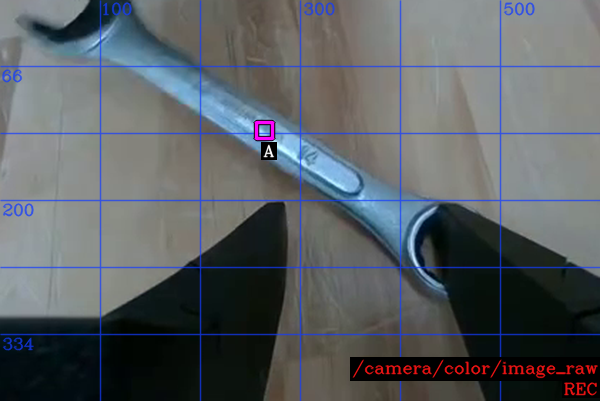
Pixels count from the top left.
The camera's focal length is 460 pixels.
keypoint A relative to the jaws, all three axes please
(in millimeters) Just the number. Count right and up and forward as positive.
(-25, 19, 14)
